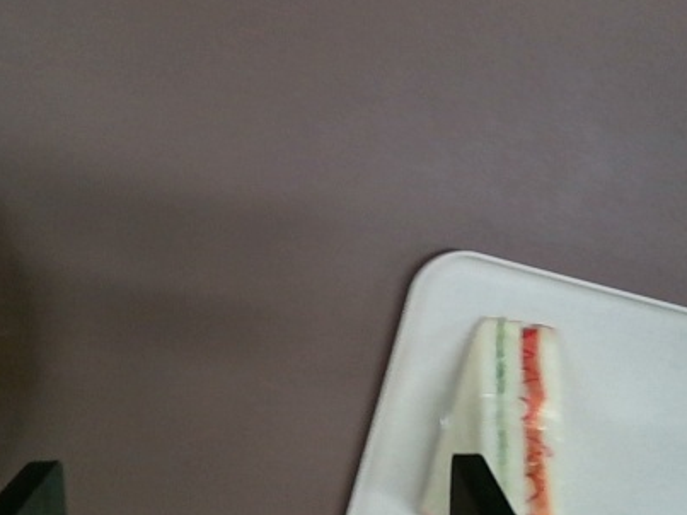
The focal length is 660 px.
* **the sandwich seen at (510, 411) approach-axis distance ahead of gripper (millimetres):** 243
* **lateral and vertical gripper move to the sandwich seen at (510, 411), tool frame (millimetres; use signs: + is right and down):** [115, 97]
